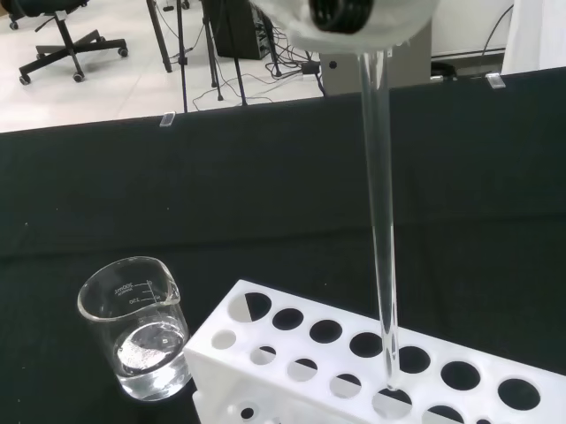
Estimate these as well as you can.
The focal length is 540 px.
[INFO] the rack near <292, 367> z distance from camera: 13.4 inches
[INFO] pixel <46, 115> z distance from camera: 113.4 inches
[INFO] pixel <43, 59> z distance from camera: 131.7 inches
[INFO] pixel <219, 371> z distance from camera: 14.5 inches
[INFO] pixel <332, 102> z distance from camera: 32.8 inches
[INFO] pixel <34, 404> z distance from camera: 17.7 inches
